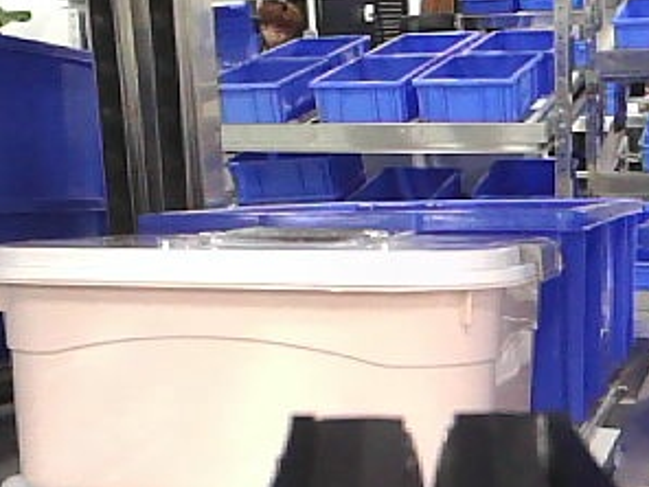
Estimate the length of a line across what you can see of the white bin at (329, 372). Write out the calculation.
Actual size ≈ 29.6 cm
Endpoints: (15, 389), (530, 362)
Apparent size = √((530 − 15)² + (389 − 362)²) = 516 px
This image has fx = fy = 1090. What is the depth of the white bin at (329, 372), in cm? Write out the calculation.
Distance = focal length × actual size ÷ apparent size = 1090 × 29.6 ÷ 516 = 62.5 cm
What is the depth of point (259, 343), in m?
0.56
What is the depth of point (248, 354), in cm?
56.4
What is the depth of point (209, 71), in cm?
106.5
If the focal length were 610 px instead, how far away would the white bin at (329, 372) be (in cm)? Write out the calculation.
Distance = focal length × actual size ÷ apparent size = 610 × 29.6 ÷ 516 = 35.0 cm
